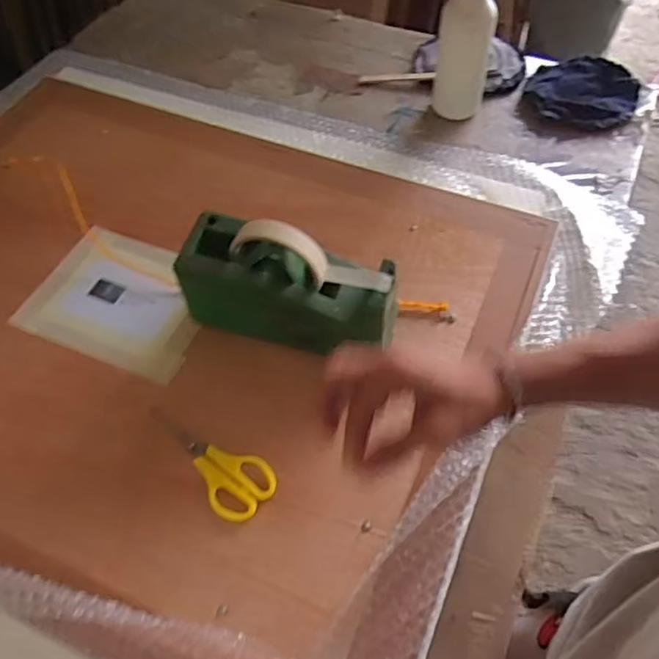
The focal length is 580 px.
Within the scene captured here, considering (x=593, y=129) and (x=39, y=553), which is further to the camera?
(x=593, y=129)

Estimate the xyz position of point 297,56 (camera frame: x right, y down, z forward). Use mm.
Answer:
(-53, -452, 970)

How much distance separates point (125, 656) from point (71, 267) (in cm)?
40.0

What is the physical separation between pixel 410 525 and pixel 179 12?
0.945m

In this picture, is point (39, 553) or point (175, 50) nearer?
point (39, 553)

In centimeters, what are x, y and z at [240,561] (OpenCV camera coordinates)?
(-7.4, 19.2, 48.5)

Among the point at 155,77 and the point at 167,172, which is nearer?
the point at 167,172

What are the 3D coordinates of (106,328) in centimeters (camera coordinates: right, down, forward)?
(-23.3, -0.1, 61.3)

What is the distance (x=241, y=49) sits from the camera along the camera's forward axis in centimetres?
98.8

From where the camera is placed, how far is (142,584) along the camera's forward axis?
47.8cm

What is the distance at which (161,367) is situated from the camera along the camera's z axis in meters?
0.584

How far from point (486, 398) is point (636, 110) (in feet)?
2.281

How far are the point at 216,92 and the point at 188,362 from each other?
0.513m

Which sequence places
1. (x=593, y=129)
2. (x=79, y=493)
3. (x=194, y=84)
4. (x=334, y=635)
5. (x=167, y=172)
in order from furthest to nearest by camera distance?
(x=194, y=84)
(x=593, y=129)
(x=167, y=172)
(x=79, y=493)
(x=334, y=635)

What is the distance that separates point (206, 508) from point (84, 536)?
0.342 ft

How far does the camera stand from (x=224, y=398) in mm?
565

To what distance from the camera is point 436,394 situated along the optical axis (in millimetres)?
370

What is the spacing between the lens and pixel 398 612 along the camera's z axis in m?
0.455

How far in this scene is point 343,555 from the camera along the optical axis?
0.486 metres

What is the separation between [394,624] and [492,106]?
73.5 centimetres

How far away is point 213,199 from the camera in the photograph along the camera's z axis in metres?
0.720

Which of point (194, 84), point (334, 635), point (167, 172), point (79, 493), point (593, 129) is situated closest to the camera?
point (334, 635)

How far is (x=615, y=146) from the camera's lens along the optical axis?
2.691 ft
